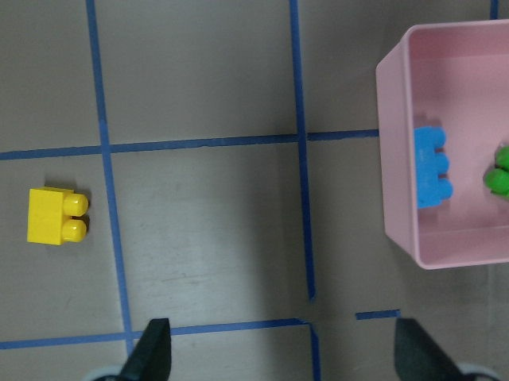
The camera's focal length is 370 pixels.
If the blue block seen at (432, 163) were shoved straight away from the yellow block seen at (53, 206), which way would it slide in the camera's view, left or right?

right

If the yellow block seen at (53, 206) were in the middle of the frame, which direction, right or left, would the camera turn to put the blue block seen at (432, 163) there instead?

right

